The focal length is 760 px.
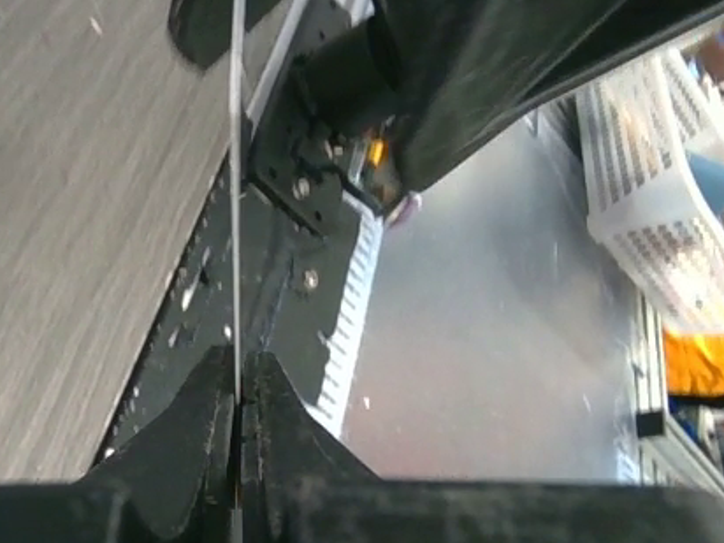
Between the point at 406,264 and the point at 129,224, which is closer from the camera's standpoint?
the point at 129,224

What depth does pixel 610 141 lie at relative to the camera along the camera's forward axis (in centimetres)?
86.4

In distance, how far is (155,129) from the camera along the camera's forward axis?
38.6 cm

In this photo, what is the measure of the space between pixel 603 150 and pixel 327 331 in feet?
1.733

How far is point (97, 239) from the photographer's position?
33.5 centimetres

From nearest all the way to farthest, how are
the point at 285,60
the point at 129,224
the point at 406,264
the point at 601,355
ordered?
the point at 129,224
the point at 285,60
the point at 406,264
the point at 601,355

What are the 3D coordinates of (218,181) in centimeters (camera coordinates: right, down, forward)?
(-8.0, -5.0, 41.4)

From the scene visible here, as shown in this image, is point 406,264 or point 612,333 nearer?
point 406,264

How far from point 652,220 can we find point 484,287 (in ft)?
0.757

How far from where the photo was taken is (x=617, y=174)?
82.3 centimetres

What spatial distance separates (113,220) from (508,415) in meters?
0.354

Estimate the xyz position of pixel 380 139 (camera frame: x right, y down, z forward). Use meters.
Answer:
(0.010, -0.088, 0.512)

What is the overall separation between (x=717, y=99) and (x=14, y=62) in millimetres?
1183

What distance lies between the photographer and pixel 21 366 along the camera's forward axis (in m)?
0.285

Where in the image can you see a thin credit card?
[236, 144]

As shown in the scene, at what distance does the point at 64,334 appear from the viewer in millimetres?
306

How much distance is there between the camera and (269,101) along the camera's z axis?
0.467 metres

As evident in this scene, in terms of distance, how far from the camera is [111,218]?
34.5 centimetres
